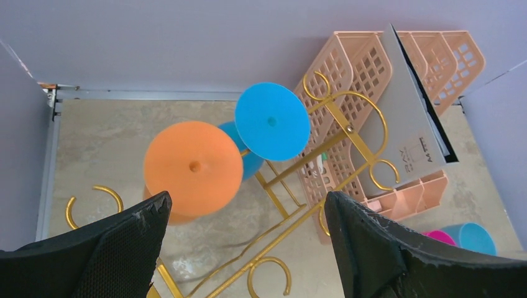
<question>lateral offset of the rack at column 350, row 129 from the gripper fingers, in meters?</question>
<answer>0.094 m to the right, approximately.</answer>
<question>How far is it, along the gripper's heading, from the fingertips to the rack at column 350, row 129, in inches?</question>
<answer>Something like 4.8 in.</answer>
